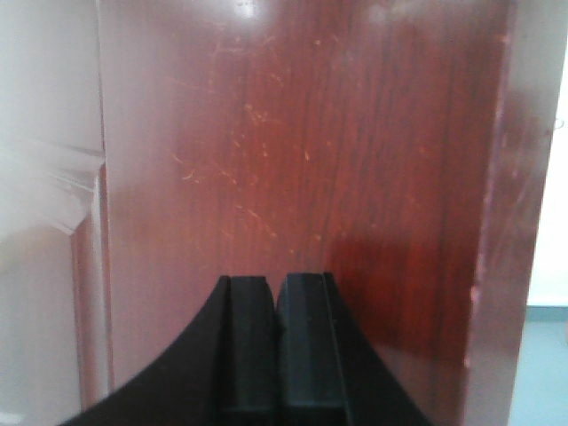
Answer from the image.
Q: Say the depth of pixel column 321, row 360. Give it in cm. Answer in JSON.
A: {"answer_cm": 7.8}
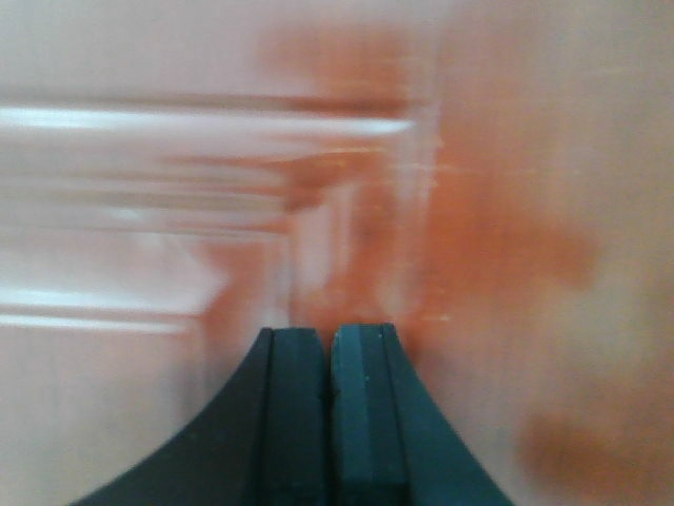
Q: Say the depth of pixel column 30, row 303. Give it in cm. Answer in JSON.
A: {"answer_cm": 13.3}
